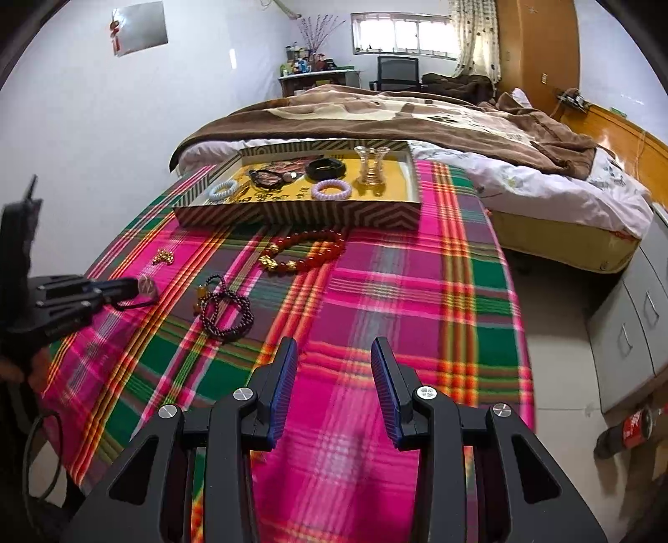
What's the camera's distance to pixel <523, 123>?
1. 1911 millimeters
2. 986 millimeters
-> 2.
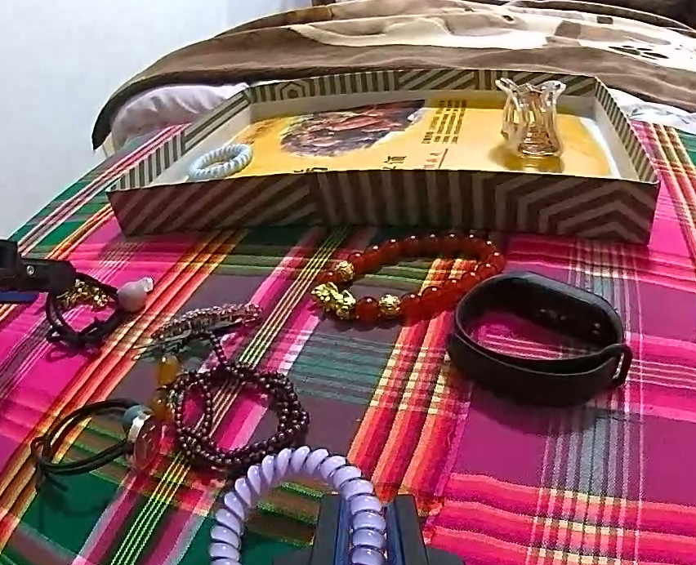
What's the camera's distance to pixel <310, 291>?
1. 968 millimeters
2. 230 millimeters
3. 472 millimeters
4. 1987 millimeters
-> 2.
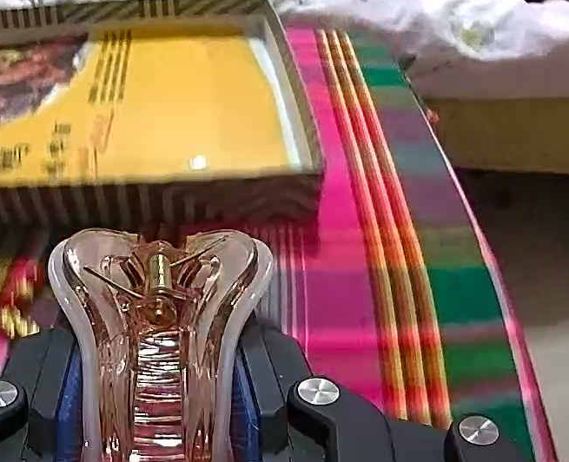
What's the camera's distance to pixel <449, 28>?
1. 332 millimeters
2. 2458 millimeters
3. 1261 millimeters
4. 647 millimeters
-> 4.
